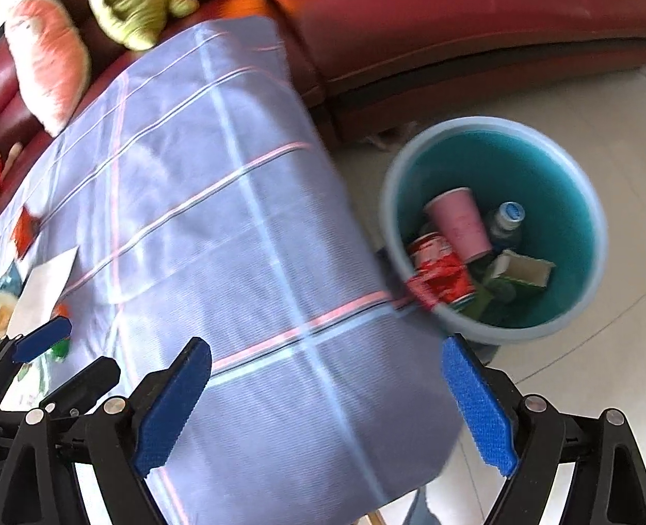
From where the camera stands, is the spot at pixel column 142, row 42 or the spot at pixel column 161, row 126 closer? Going with the spot at pixel column 161, row 126.
What's the range from the camera to the spot at pixel column 553, row 114? Maybe 68.7 centimetres.
Report the point-to-point distance between the spot at pixel column 142, row 42 and the spot at pixel column 75, row 151. Roughly 36.9 centimetres in a straight line.
How far off is the spot at pixel column 131, row 154 from whoever took this picture? I'd estimate 32.6 centimetres.
How far does the spot at pixel column 97, row 217 sit from the spot at pixel column 161, row 126? About 13.6 centimetres, straight-line.
distance camera the spot at pixel column 486, row 243 Depth: 35.8 centimetres.
The spot at pixel column 131, row 154 to the spot at pixel column 553, row 114, how far? approx 104.4 centimetres
